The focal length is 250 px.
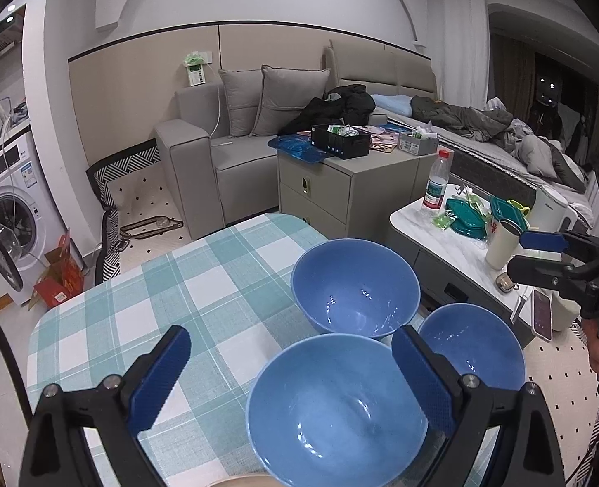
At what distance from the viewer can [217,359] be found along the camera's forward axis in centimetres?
30.9

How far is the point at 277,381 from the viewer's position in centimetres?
22.4

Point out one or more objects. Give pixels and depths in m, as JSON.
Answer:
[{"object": "counter", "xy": [137, 311], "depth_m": 0.364}, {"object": "small bowl", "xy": [335, 414], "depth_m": 0.240}]

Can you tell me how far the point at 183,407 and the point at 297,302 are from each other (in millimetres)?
206

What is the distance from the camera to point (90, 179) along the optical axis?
118.2cm

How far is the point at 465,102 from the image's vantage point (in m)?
2.279

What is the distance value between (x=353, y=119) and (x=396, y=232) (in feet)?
3.184

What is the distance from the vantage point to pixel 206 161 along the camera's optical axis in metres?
1.003

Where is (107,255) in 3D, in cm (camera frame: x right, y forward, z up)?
(-107.3, 111.9, -5.1)

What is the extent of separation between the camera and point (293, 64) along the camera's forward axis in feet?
5.448

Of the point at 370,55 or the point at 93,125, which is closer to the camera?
the point at 93,125

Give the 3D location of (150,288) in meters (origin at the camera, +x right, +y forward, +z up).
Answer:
(-0.276, 0.406, -0.080)

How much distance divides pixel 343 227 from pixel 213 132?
1171 mm

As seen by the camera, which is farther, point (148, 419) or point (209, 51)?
point (209, 51)

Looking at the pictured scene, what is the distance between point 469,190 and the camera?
927 millimetres

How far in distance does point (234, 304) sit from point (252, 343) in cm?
7.8

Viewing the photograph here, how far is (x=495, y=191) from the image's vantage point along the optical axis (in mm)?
1151

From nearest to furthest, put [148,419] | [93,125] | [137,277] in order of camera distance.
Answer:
[148,419] → [137,277] → [93,125]
